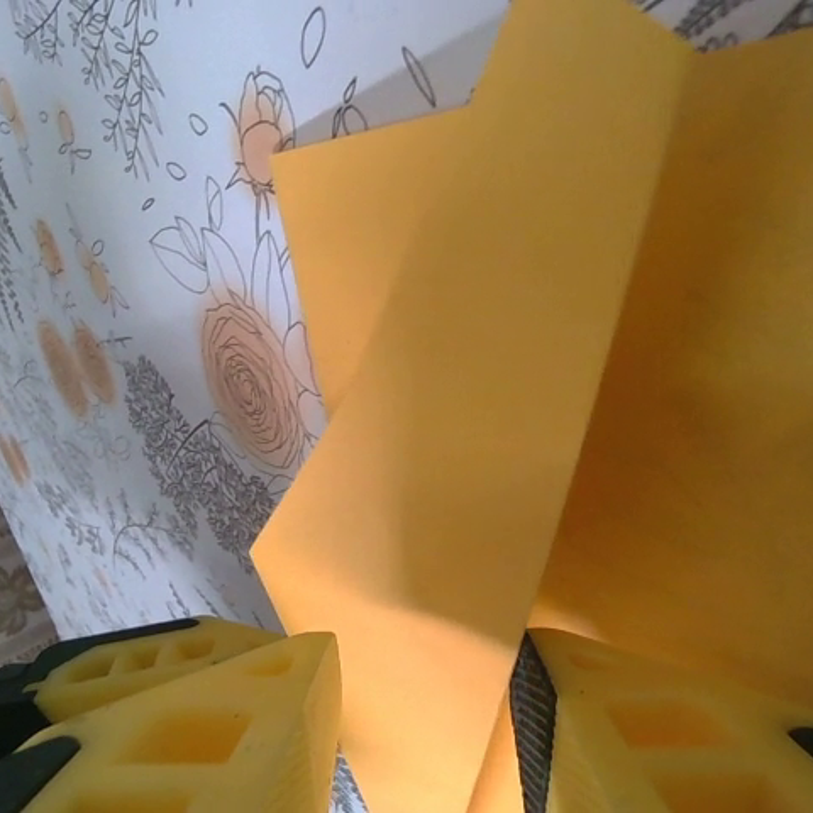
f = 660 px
Compute the distance along the gripper's forward axis from the finger tips to the thin orange-yellow paper sheet at (407, 542). Answer in m.
=> 0.010
What's the sideways correction so the jaws line up with the thin orange-yellow paper sheet at (407, 542)? Answer in m.
=> left: 0.003
